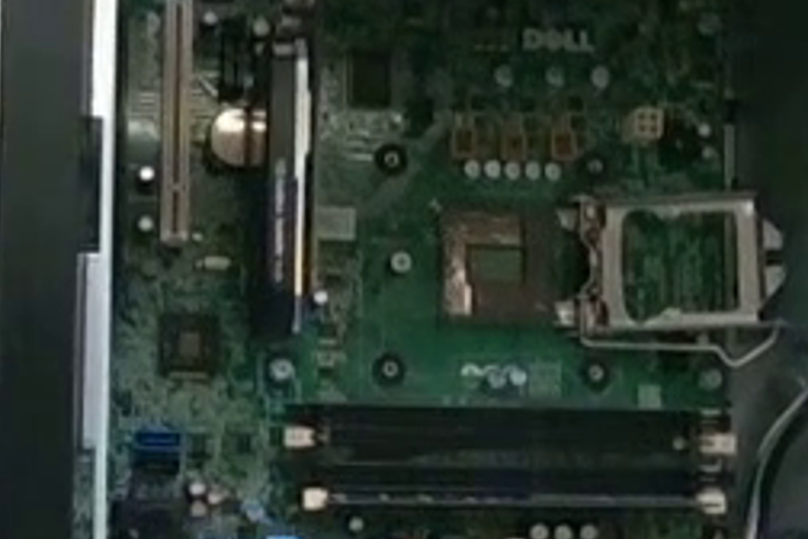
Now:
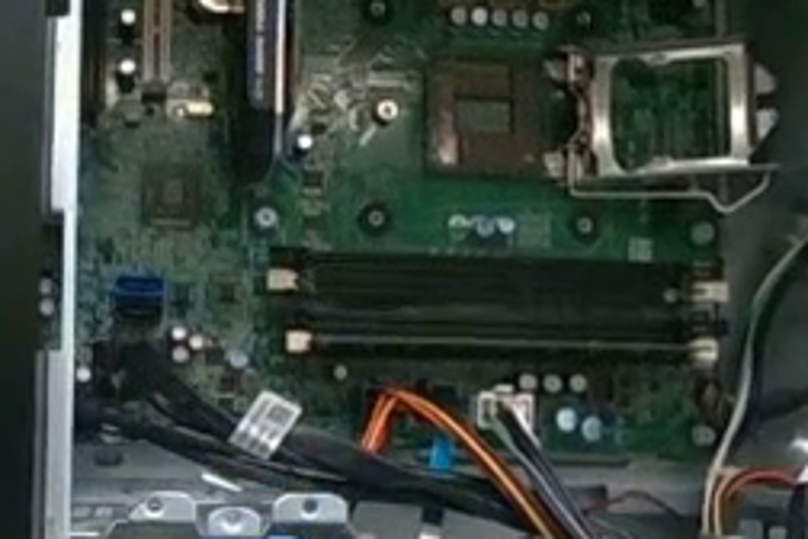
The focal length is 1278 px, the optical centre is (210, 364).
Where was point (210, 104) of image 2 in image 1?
[227, 257]
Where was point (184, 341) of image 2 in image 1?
[202, 496]
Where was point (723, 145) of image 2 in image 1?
[731, 297]
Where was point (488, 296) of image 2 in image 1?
[500, 447]
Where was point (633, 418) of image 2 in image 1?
out of view
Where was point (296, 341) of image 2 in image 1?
[313, 499]
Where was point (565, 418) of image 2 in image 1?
out of view
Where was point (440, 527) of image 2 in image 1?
out of view
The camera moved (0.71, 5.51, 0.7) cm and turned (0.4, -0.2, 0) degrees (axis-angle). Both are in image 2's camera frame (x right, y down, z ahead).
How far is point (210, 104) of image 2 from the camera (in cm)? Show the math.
Same point in image 1: (227, 257)
Lens distortion: small
With the camera's turn undone = (227, 257) rotated by (-0.4, 0.2, 0) degrees = (231, 266)
Parallax in y = 266 - 104 = 162 px
Pixels from centre = 266 - 364 = -98 px
Depth = (focal length · move down - pixels from centre · move ahead) / parallax = (1278 · 5.51 - (-98) · 0.7) / 162 = (7041.78 - (-68.6)) / 162 = 7110.38 / 162 = 43.9 cm
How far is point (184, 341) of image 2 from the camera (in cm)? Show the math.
Same point in image 1: (202, 496)
Lens distortion: small
With the camera's turn undone = (202, 496) rotated by (-0.4, 0.2, 0) degrees = (206, 505)
Parallax in y = 505 - 341 = 164 px
Pixels from centre = 505 - 364 = 141 px
Depth = (focal length · move down - pixels from centre · move ahead) / parallax = (1278 · 5.51 - 141 · 0.7) / 164 = (7041.78 - 98.7) / 164 = 6943.08 / 164 = 42.3 cm
